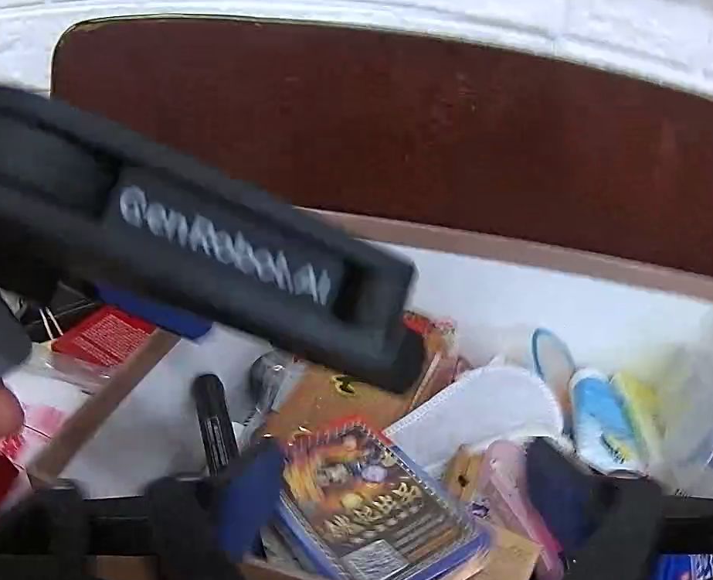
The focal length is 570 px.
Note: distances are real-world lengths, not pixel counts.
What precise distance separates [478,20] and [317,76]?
0.364 feet

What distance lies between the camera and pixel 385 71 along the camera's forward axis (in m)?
0.347

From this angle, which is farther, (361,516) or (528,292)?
(528,292)

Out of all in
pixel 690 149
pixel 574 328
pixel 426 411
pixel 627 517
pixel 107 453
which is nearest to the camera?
pixel 627 517

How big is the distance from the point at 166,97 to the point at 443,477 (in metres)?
0.316

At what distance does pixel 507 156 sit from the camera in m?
0.347

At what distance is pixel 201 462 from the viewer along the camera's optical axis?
262 mm

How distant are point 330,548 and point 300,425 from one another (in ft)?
0.290

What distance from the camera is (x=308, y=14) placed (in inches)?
14.27

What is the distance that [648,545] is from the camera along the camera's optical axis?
0.067m

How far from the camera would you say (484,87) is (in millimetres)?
336

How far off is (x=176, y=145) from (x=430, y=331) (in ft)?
0.742

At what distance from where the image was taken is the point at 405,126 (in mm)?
356

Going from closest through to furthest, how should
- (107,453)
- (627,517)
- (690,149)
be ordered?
(627,517), (107,453), (690,149)

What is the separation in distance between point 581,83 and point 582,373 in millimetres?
186

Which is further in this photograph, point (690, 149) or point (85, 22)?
point (85, 22)

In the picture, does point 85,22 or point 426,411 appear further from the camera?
point 85,22

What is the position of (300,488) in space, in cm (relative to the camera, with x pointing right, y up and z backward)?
(-2.3, -7.8, -21.9)

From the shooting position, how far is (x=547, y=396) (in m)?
0.284

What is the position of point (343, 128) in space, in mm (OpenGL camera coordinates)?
(-9, 104, -366)

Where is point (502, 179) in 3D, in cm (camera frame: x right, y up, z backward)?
(9.1, 7.1, -35.3)

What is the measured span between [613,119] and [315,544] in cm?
29.2

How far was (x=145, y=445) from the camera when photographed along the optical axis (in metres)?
0.224
